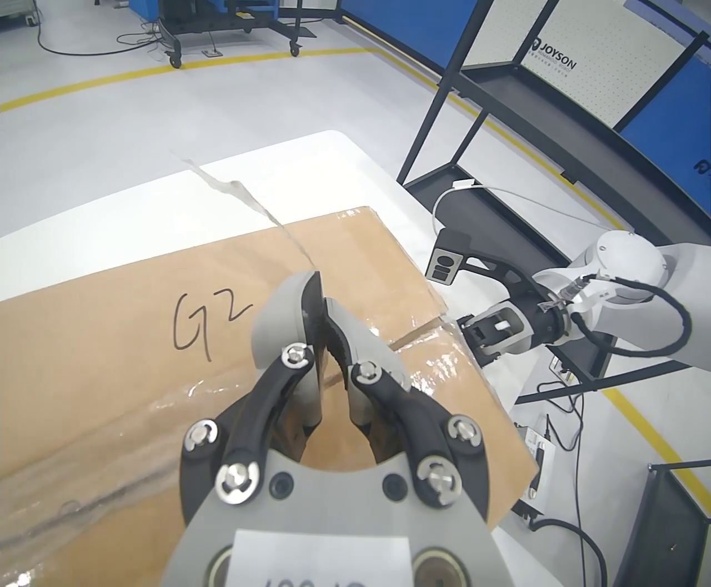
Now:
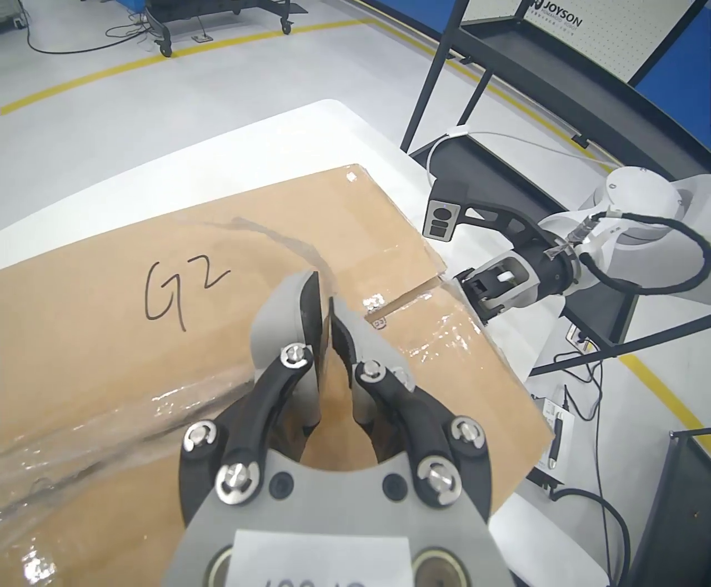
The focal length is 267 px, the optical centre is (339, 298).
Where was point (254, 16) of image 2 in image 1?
[264, 36]
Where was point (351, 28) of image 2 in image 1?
[357, 56]
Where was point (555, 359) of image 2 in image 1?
[539, 388]
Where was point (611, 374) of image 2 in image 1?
[593, 406]
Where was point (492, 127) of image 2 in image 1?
[486, 159]
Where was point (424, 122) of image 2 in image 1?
[421, 154]
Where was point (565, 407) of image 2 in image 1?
[547, 436]
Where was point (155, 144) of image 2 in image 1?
[157, 153]
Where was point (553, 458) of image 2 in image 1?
[534, 488]
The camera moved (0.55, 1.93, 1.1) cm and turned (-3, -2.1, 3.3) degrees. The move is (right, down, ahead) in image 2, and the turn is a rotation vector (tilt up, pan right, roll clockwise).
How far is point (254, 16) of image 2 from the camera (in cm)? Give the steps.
Match in image 1: (264, 36)
Lens distortion: too large to triangulate
Depth ≈ 206.1 cm
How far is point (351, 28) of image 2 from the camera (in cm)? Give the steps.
Match in image 1: (357, 56)
Lens distortion: too large to triangulate
Depth ≈ 224.5 cm
